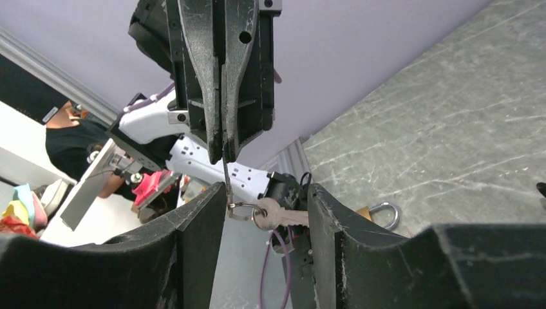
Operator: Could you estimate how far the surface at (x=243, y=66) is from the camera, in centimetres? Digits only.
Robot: 16.0
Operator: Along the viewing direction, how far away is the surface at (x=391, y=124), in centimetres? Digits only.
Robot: 63.7
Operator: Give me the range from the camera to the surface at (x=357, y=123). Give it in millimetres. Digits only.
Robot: 717
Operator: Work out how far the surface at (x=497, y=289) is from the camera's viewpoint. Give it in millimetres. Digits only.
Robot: 29
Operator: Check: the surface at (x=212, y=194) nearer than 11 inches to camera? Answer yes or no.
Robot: yes
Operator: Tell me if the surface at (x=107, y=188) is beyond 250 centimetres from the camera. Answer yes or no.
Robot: no
